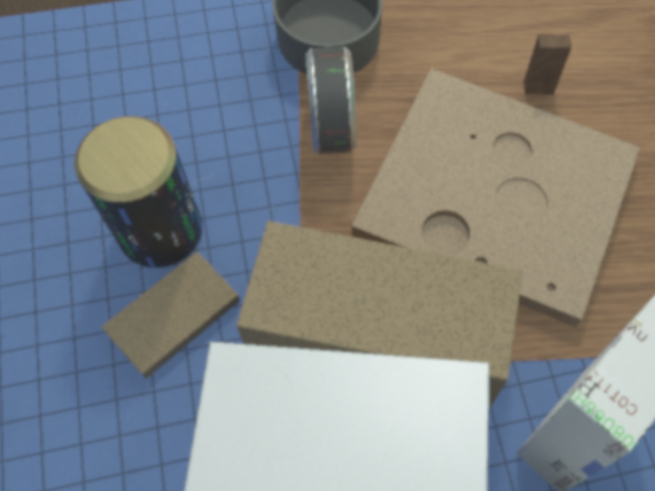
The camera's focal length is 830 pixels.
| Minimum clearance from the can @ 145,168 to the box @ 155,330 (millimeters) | 5 |
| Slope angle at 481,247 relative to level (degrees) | 0 |
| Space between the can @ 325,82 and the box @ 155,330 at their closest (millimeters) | 121 |
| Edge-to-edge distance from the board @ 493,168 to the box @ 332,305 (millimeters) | 8 |
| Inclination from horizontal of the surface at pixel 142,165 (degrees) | 0 |
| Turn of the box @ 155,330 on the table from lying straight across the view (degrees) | 42 |
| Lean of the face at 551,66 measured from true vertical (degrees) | 0 |
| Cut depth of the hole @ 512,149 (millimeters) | 6 |
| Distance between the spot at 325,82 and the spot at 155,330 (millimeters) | 224 |
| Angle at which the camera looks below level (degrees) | 66 |
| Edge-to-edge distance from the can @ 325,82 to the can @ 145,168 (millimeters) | 100 |
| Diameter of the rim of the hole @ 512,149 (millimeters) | 34 |
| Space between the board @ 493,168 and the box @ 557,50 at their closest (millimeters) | 22 |
